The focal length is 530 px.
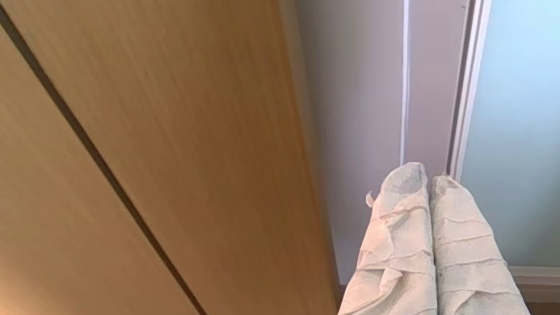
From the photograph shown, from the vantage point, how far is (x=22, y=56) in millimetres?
339

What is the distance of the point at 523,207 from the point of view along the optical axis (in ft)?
2.08

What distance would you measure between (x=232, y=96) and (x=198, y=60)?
0.03 meters

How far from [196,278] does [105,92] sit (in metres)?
0.24

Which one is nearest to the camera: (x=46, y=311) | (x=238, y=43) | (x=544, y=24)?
(x=238, y=43)

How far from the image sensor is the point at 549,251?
2.363 feet

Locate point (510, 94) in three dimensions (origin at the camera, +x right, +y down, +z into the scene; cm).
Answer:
(22.5, -6.3, 49.4)

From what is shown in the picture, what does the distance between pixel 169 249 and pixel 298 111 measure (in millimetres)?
212

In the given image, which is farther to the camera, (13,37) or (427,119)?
(427,119)

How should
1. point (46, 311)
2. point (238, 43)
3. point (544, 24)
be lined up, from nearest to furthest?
point (238, 43), point (544, 24), point (46, 311)

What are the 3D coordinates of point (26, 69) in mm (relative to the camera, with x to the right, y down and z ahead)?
(-145, -50, 345)

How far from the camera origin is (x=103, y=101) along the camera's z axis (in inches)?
14.13

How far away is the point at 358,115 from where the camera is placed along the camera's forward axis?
50.5 cm

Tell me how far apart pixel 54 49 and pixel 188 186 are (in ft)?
0.43

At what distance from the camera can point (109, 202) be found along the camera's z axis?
440 mm

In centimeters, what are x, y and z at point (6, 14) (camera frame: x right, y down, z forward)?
(-14.3, -7.4, 31.8)

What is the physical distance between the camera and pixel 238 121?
0.36 metres

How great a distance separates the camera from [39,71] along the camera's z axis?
34.6 centimetres

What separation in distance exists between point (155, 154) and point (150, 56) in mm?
88

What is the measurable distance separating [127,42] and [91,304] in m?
0.36

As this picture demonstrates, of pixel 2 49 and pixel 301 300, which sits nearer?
pixel 2 49

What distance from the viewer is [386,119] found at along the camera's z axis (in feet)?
1.67
